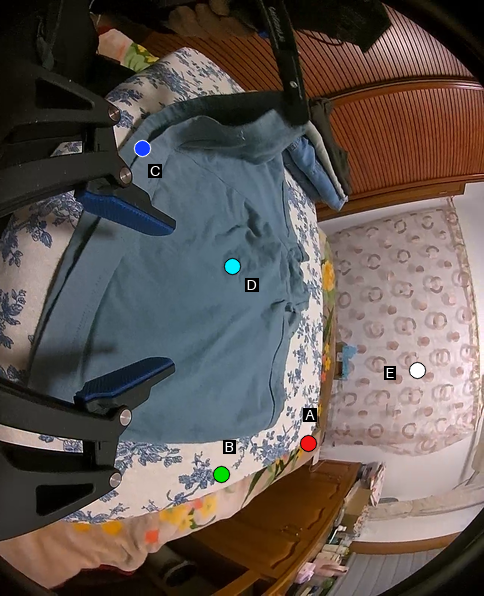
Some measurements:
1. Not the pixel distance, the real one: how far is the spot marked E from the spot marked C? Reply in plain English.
About 2.252 meters apart.
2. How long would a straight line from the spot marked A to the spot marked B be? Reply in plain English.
About 1.141 meters.
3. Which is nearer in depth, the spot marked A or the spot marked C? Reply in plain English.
Going with the spot marked C.
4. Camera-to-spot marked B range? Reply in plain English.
0.193 meters, roughly.
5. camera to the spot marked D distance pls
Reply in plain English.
Around 0.228 meters.
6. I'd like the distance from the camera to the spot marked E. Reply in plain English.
It's 1.419 meters away.
